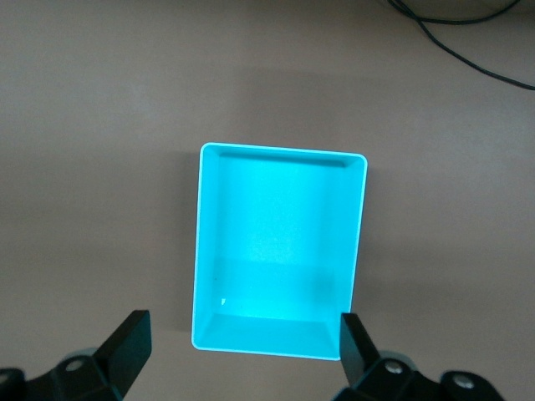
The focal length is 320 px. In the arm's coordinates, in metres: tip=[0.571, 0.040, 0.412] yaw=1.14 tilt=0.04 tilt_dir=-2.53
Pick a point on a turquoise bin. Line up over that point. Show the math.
Turquoise bin: at (279, 209)
Going straight down, the gripper lands at: (269, 212)
Error right in the picture ≈ 0.018 m
Error up in the picture ≈ 0.006 m
Picture right, in the arm's axes = (cos(yaw), sin(yaw)) = (cos(1.14), sin(1.14)) = (0.418, 0.909)
Picture up, in the arm's axes = (-sin(yaw), cos(yaw)) = (-0.909, 0.418)
Move = error right × picture right + error up × picture up = 0.018 × (0.418, 0.909) + 0.006 × (-0.909, 0.418) = (0.002, 0.019) m
Goal = tip + move = (0.571, 0.040) + (0.002, 0.019) = (0.573, 0.059) m
Length of the move = √(0.002² + 0.019²) = 0.019 m
Already lined up (within 0.02 m)? 0.019 < 0.02, so yes
